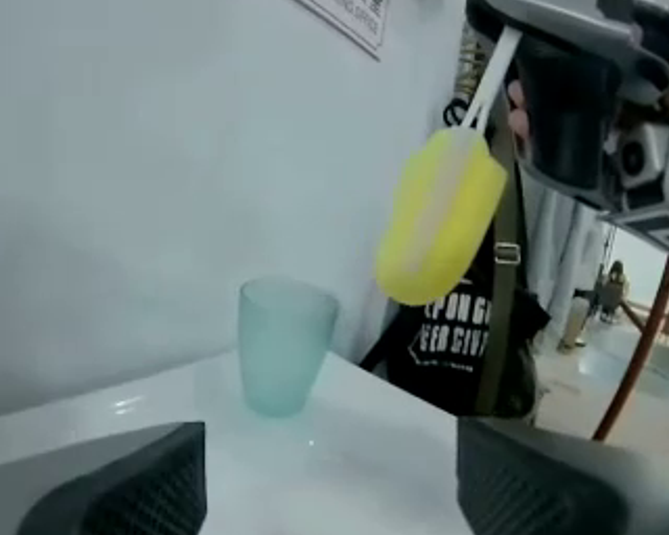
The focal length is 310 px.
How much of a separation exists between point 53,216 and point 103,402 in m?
0.137

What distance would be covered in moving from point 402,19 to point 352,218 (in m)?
0.307

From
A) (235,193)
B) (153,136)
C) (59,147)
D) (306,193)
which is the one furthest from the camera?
(306,193)

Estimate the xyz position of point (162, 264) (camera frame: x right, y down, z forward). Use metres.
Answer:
(-0.141, -0.002, 0.237)

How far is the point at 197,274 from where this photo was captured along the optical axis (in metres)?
0.264

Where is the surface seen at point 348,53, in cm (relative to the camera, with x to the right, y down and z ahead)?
(1.7, -25.5, 32.9)

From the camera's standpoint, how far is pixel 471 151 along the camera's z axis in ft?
0.405

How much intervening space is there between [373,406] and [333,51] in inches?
14.76

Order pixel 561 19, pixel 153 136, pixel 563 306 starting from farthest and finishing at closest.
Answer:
pixel 563 306 > pixel 153 136 > pixel 561 19

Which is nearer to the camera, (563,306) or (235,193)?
(235,193)

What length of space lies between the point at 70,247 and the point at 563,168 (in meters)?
0.320

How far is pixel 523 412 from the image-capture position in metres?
0.452

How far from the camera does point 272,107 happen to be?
0.278 metres

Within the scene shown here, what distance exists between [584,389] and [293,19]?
248.4 cm

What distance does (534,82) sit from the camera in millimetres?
143

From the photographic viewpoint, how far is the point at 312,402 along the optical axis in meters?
0.260

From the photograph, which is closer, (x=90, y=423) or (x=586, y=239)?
(x=90, y=423)

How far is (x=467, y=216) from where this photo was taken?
13.1 cm

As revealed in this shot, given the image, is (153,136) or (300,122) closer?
(153,136)

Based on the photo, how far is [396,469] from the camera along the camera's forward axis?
0.203 meters

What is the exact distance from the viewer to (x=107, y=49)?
160mm

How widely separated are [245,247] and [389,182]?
0.826 ft

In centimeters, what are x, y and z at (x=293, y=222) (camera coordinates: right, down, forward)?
(-4.4, -4.9, 33.4)
